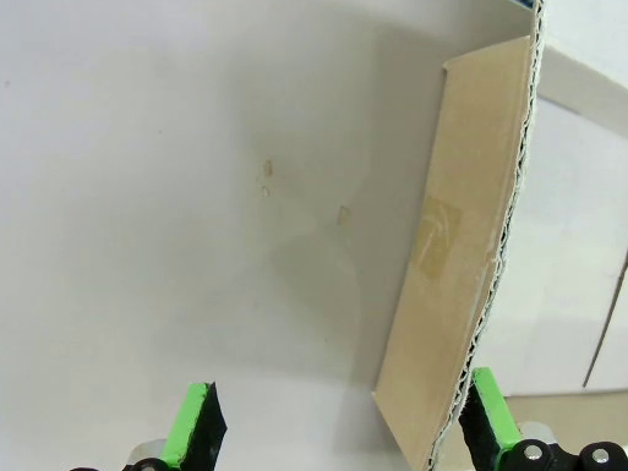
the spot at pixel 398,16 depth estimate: 10.7 inches
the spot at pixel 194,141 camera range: 10.5 inches
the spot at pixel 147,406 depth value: 11.8 inches
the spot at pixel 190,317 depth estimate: 11.4 inches
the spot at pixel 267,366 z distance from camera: 12.1 inches
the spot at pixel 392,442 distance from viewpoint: 13.5 inches
